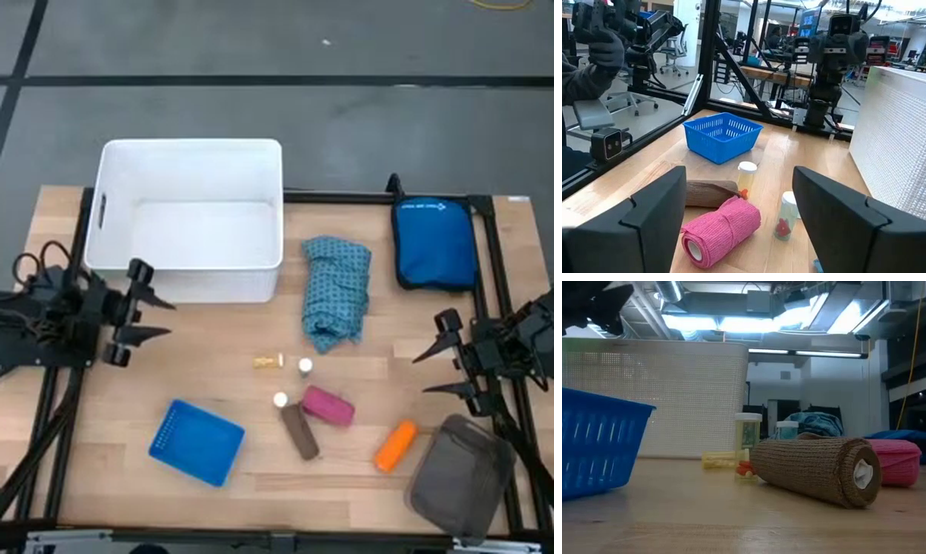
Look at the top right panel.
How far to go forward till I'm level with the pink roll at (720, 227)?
11.4 cm
